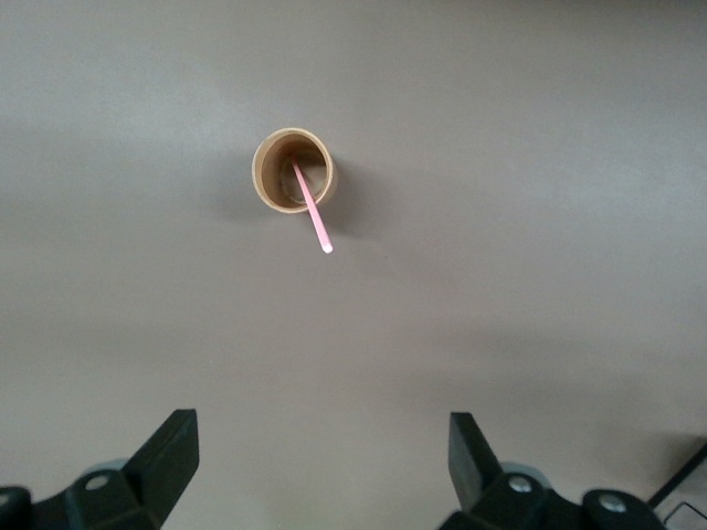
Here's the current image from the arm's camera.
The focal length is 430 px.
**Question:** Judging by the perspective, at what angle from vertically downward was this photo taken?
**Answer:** 8 degrees

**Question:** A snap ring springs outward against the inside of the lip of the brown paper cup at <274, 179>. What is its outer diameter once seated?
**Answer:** 0.073 m

